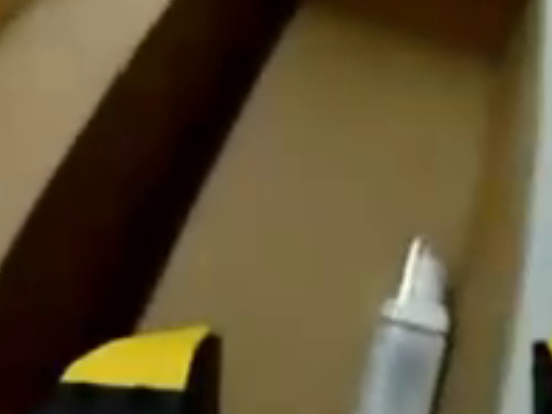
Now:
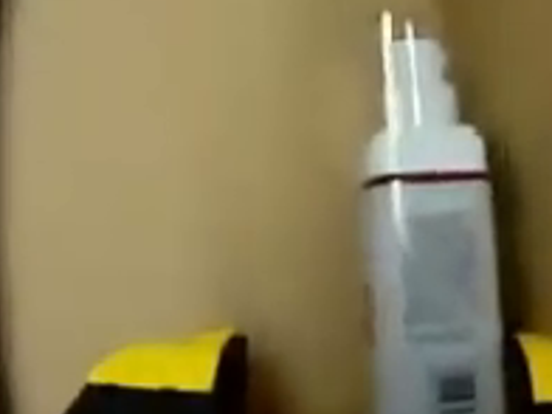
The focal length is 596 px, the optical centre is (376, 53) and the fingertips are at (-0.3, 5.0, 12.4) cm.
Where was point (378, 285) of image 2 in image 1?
[370, 377]
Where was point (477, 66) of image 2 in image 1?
[472, 279]
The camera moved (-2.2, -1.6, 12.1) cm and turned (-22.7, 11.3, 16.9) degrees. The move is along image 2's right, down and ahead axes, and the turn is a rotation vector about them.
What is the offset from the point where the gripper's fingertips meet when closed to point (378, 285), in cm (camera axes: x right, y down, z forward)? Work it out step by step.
Same point in image 1: (370, 377)
Lens distortion: too large to triangulate
Depth ≈ 10.3 cm
Right of the camera ≈ 0.0 cm
Down from the camera ≈ 4.2 cm
Offset = (right, down, depth) − fingertips = (0.0, 4.2, 10.3) − (-0.3, 5.0, 12.4) = (0.3, -0.8, -2.1) cm
Between the fingers? yes
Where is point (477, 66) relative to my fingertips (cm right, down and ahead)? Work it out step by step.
Same point in image 1: (472, 279)
Lens distortion: too large to triangulate
Depth ≈ 15.0 cm
Right of the camera = (x − centre x) × depth ÷ focal length = (477 − 376) × 15.0 ÷ 596 = 2.5 cm
Down from the camera = (y − centre y) × depth ÷ focal length = (66 − 53) × 15.0 ÷ 596 = 0.3 cm
Offset = (right, down, depth) − fingertips = (2.5, 0.3, 15.0) − (-0.3, 5.0, 12.4) = (2.8, -4.7, 2.6) cm
Between the fingers? no
